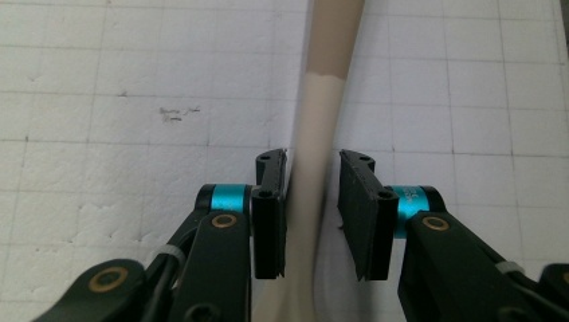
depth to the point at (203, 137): 114 millimeters
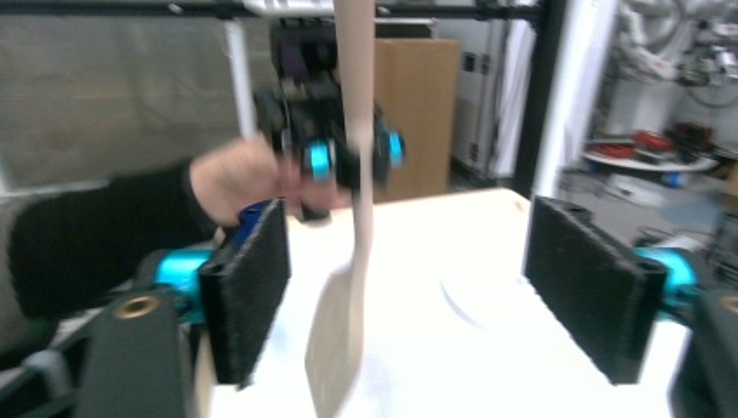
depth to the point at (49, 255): 347 millimeters
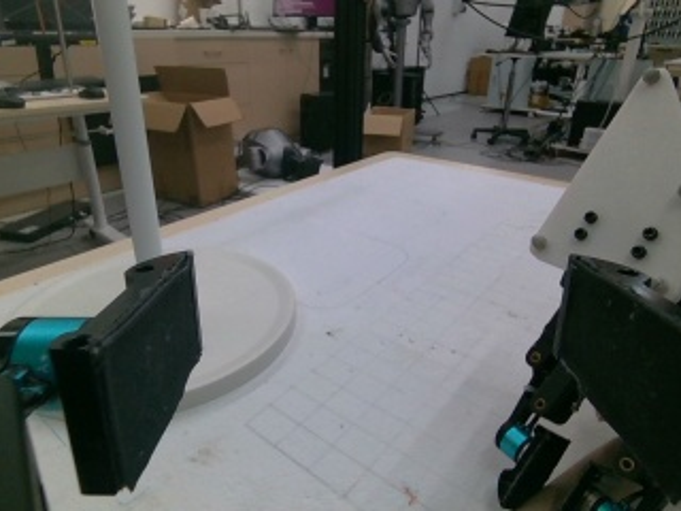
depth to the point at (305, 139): 3321 millimeters
